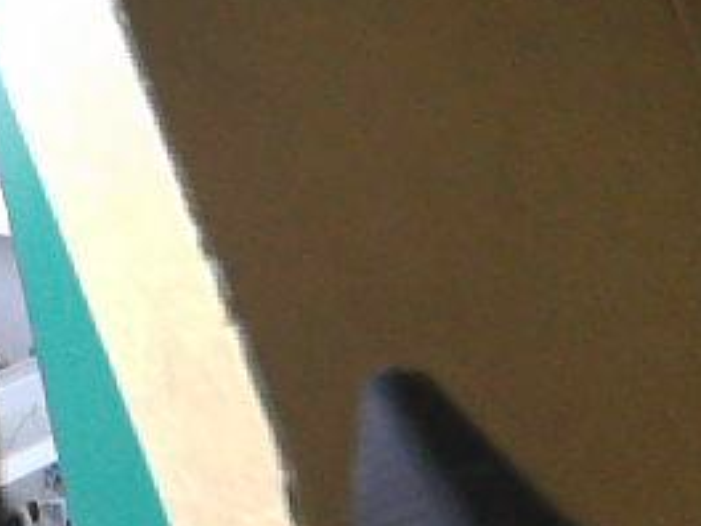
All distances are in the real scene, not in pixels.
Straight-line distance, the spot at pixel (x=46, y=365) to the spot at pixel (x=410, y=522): 66 cm.
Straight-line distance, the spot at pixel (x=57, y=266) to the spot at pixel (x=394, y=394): 60 cm.
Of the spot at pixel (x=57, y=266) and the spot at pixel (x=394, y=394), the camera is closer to the spot at pixel (x=394, y=394).
